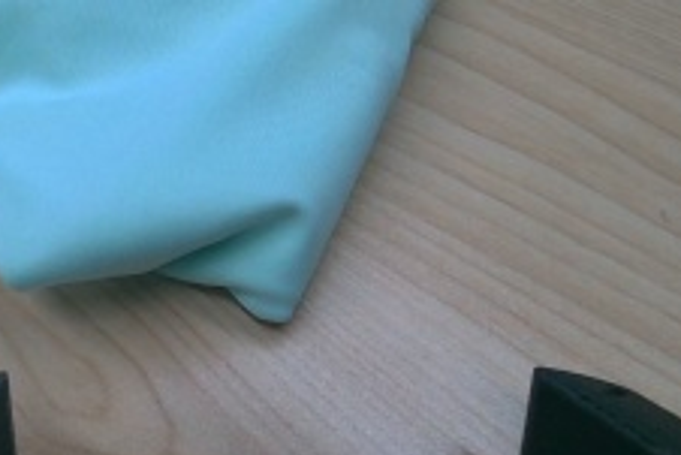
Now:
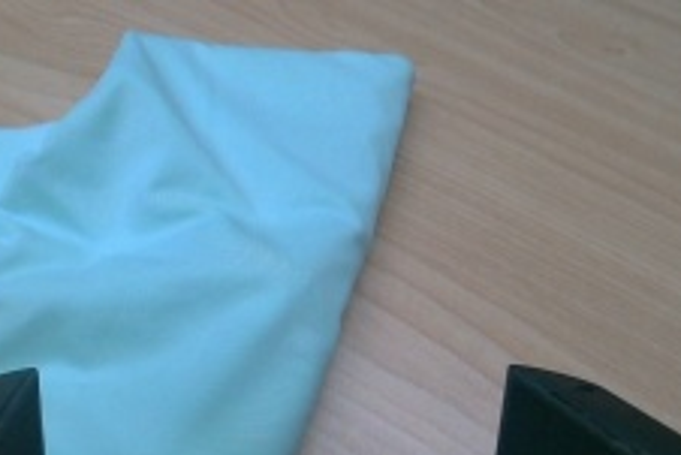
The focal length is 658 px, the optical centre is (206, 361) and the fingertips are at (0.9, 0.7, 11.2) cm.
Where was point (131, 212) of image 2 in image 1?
out of view
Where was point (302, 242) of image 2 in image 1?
out of view
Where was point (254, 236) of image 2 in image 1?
out of view
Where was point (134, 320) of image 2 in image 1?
[124, 19]
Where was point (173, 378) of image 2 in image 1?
[174, 82]
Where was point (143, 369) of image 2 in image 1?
[132, 76]
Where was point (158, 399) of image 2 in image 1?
[151, 107]
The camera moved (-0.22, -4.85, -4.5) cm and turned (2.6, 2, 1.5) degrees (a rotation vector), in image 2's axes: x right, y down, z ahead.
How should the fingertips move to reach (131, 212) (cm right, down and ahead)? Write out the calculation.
In image 1: out of view, so can't triangulate
Depth ≈ 19.1 cm
Right of the camera = (x − centre x) × depth ÷ focal length = (131 − 206) × 19.1 ÷ 658 = -2.2 cm
Down from the camera = (y − centre y) × depth ÷ focal length = (212 − 361) × 19.1 ÷ 658 = -4.3 cm
Offset = (right, down, depth) − fingertips = (-2.2, -4.3, 19.1) − (0.9, 0.7, 11.2) = (-3.1, -5.0, 7.9) cm
Between the fingers? no
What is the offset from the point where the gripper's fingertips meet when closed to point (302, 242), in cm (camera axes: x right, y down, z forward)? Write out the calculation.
In image 1: out of view, so can't triangulate
Depth ≈ 18.2 cm
Right of the camera = (x − centre x) × depth ÷ focal length = (302 − 206) × 18.2 ÷ 658 = 2.7 cm
Down from the camera = (y − centre y) × depth ÷ focal length = (242 − 361) × 18.2 ÷ 658 = -3.3 cm
Offset = (right, down, depth) − fingertips = (2.7, -3.3, 18.2) − (0.9, 0.7, 11.2) = (1.8, -4.0, 7.0) cm
Between the fingers? no
